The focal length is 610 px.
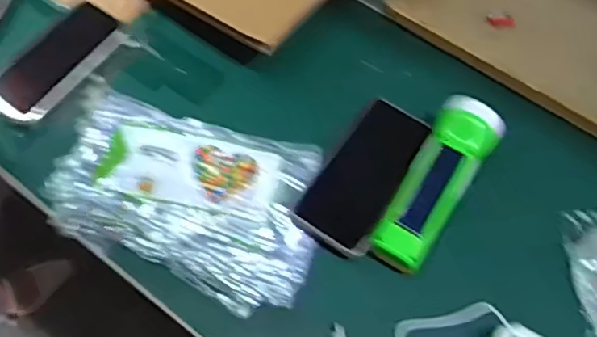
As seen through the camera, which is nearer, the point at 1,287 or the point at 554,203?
the point at 554,203

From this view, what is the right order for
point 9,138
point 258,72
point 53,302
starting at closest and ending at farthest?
point 9,138
point 258,72
point 53,302

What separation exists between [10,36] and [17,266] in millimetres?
751

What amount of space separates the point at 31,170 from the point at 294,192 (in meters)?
0.252

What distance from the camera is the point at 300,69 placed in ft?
2.170

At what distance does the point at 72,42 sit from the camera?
636 millimetres

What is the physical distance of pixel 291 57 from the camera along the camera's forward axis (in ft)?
2.170

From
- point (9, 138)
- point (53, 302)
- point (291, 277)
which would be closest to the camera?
point (291, 277)

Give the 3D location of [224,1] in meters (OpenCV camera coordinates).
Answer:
(-0.088, -0.198, 0.715)

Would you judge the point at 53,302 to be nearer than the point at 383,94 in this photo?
No

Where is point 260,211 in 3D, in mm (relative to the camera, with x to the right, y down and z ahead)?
(-35, 39, 554)

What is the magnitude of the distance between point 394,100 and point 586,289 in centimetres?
24.7

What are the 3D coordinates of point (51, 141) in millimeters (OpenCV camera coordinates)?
(-245, -26, 587)

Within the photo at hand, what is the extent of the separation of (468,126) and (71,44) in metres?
0.413

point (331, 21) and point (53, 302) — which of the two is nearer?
point (331, 21)

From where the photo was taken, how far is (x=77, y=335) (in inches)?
45.57

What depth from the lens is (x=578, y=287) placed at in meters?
0.543

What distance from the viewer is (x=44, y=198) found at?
560 mm

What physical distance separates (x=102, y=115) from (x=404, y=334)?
35.2 centimetres

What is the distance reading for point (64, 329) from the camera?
1165 mm

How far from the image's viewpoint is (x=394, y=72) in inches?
25.13

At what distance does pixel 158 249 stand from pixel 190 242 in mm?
29

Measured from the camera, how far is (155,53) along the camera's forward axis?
63.8cm
